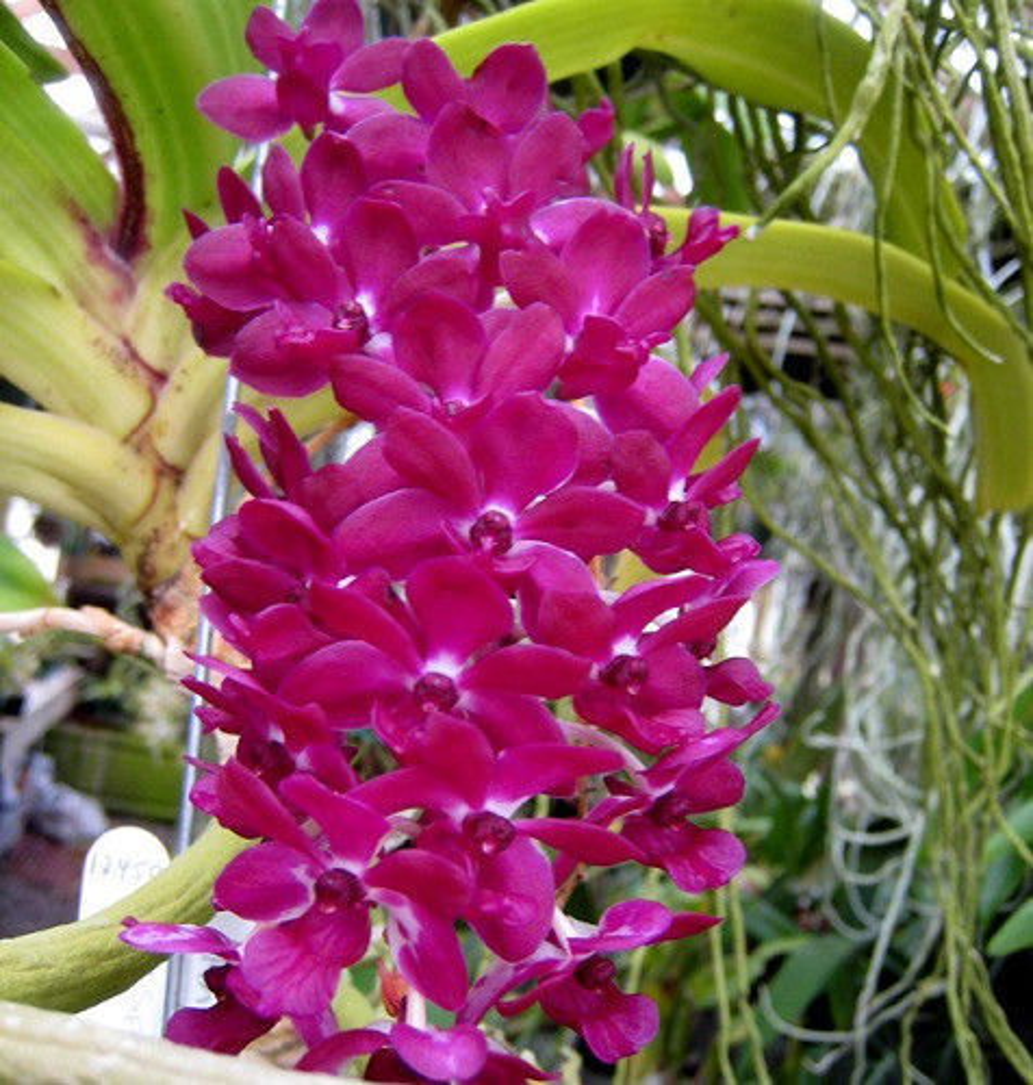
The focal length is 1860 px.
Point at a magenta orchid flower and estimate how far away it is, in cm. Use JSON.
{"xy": [452, 565], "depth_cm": 34.4}
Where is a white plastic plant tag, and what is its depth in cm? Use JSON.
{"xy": [103, 892], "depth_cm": 48.4}
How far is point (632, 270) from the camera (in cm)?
38.7
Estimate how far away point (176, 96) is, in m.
0.48
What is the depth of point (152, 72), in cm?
48.0
